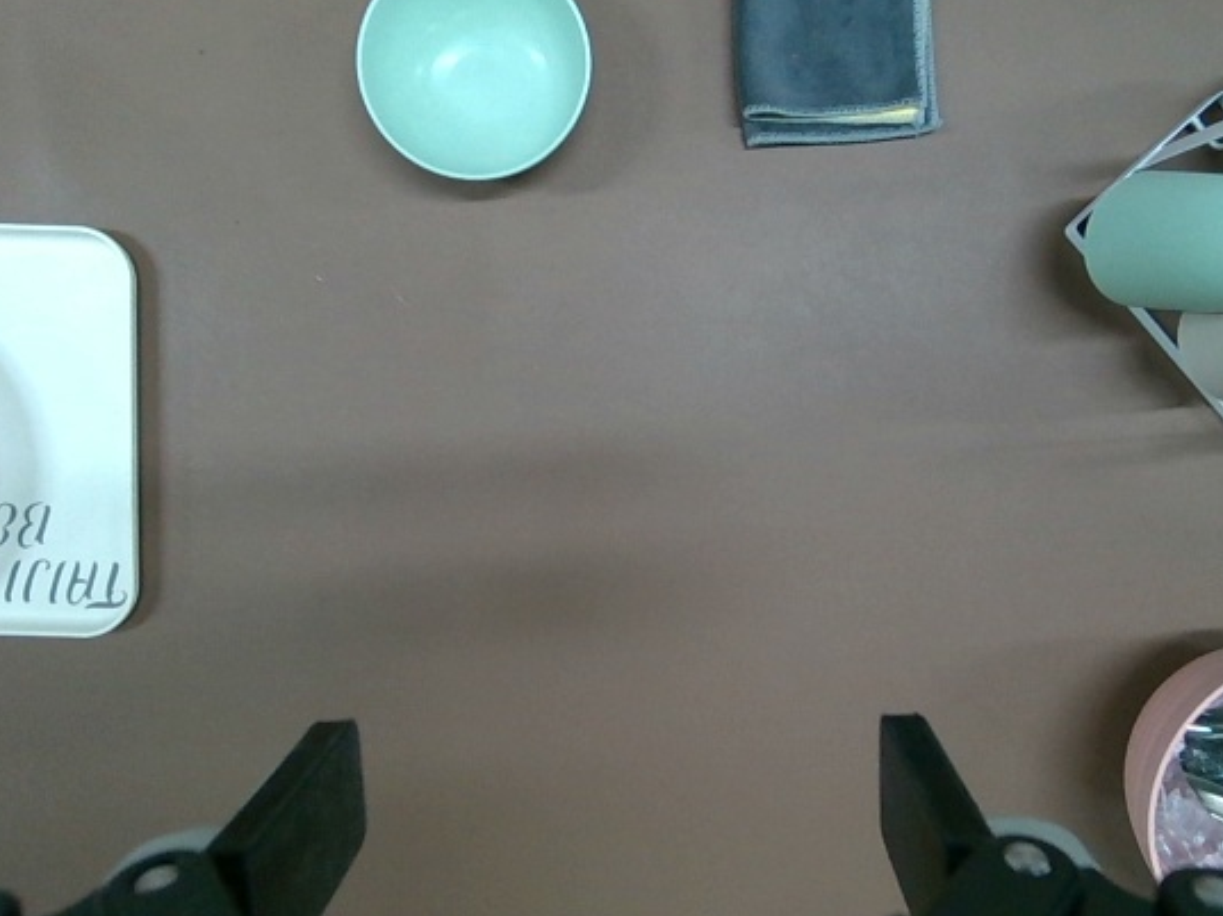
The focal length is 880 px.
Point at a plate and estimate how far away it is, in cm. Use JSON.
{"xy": [42, 297], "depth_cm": 56.2}
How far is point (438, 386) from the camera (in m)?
0.57
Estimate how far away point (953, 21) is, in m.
0.55
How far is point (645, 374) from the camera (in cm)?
56.9
